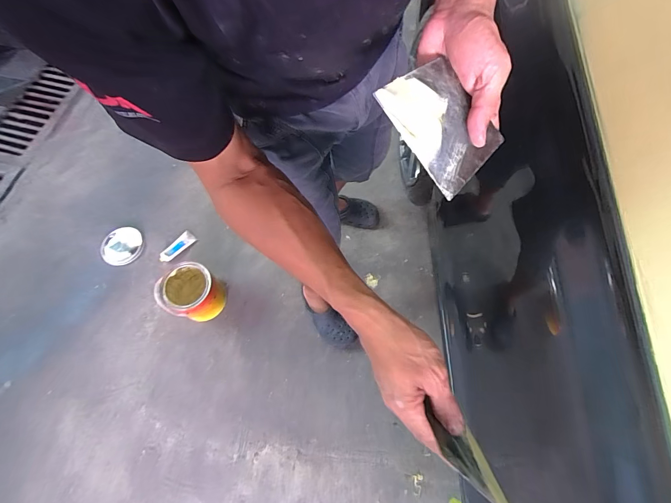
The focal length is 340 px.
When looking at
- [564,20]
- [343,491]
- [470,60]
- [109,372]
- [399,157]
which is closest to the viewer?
[470,60]

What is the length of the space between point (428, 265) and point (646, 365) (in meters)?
0.930

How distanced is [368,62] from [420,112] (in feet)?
0.959

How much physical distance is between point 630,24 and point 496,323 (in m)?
0.608

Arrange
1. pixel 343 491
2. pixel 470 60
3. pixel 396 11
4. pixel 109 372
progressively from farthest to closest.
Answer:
pixel 109 372, pixel 343 491, pixel 396 11, pixel 470 60

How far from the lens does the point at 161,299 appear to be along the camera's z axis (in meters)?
1.071

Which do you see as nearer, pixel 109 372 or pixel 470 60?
pixel 470 60

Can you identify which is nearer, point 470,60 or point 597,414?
point 470,60

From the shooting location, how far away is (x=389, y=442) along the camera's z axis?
1.021 metres

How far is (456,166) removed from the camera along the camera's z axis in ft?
1.102

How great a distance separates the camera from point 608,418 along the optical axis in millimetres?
360

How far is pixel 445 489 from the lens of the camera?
0.977m

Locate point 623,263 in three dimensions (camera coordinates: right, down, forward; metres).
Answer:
(0.284, 0.011, 0.340)

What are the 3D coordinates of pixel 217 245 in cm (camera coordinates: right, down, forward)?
(-44.8, -2.4, 130.3)

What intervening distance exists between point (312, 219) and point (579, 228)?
12.42 inches

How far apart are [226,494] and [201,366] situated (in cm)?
37.2

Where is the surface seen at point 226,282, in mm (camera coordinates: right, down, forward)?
(-390, 109, 1228)

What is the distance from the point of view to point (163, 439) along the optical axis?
3.385 feet

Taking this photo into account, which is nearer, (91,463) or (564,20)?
(564,20)

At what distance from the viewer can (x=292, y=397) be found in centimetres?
107.1

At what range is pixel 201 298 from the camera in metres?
1.082

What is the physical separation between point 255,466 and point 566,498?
795mm

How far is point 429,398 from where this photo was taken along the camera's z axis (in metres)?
0.335
